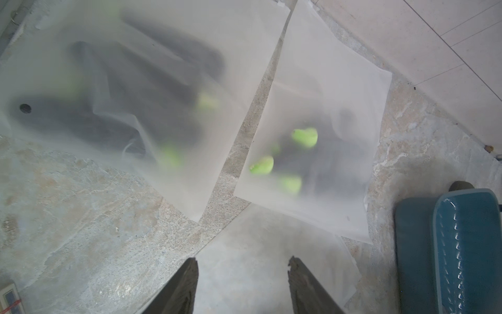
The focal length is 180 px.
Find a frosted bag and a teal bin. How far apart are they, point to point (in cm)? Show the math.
Frosted bag: at (283, 180), depth ~ 27.7 cm
Teal bin: at (427, 237), depth ~ 32.2 cm
Difference across the image ~ 29.5 cm
Depth difference = 32.2 - 27.7 = 4.5 cm
Straight-line distance = sqrt(difference across the image**2 + depth difference**2) = sqrt(29.5**2 + 4.5**2) = 29.8 cm
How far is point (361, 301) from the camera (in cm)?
32.1
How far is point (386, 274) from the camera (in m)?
0.347
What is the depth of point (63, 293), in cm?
18.5
